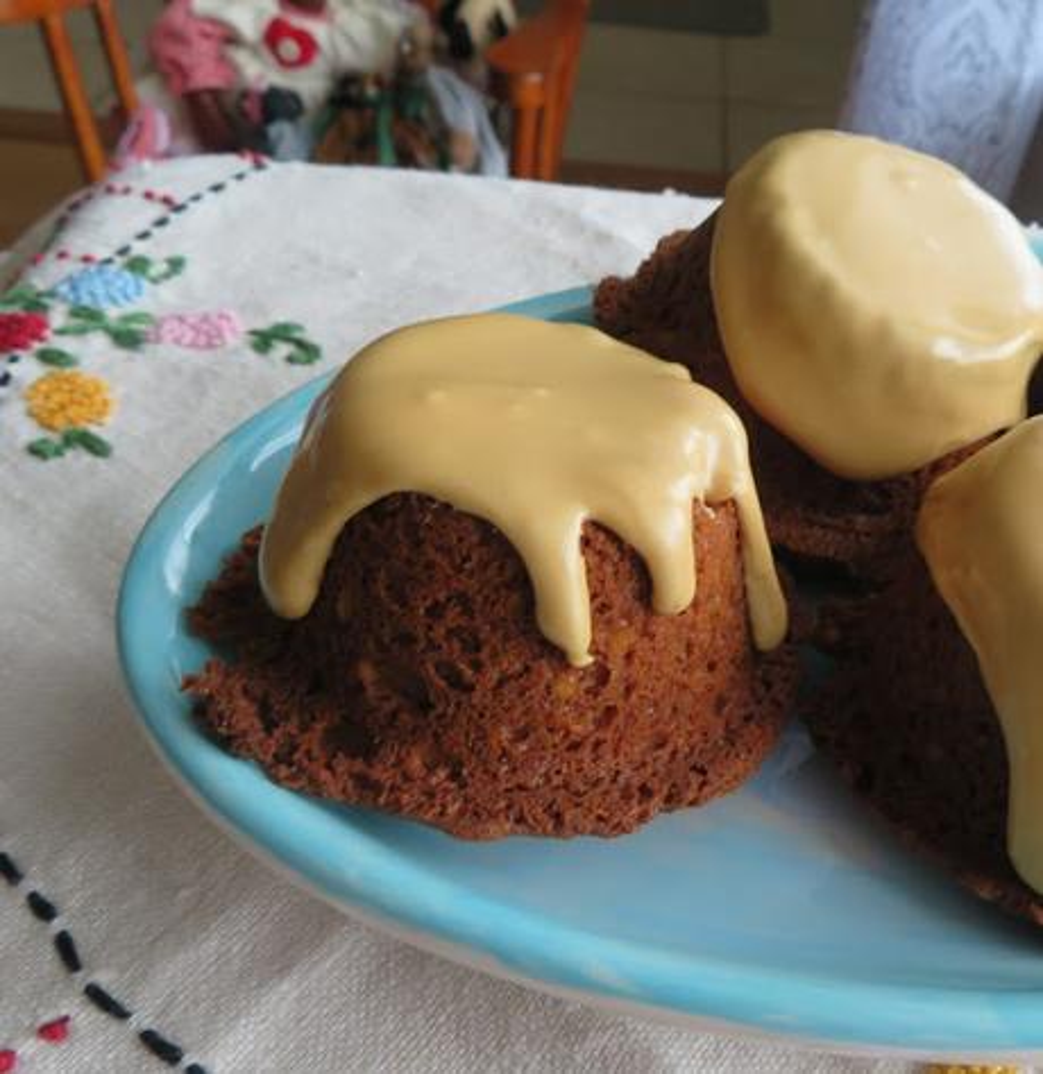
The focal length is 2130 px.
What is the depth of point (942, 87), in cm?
69.8
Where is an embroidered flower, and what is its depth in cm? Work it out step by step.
Position in the image: (198, 329)
Opposite edges: (150, 331), (241, 329)
Size in the image = √((241 - 150)² + (331 - 329)²) = 91 px
Actual size ≈ 2.0 cm
Distance = focal length × actual size / size in the image = 2130 × 2.0 / 91 = 46.8 cm
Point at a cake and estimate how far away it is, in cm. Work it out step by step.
Position in the image: (504, 592)
Opposite edges: (196, 628), (772, 560)
Size in the image = √((772 - 196)² + (628 - 560)²) = 580 px
Actual size ≈ 8.6 cm
Distance = focal length × actual size / size in the image = 2130 × 8.6 / 580 = 31.6 cm
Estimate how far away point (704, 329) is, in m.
0.363
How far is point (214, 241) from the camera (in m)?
0.503
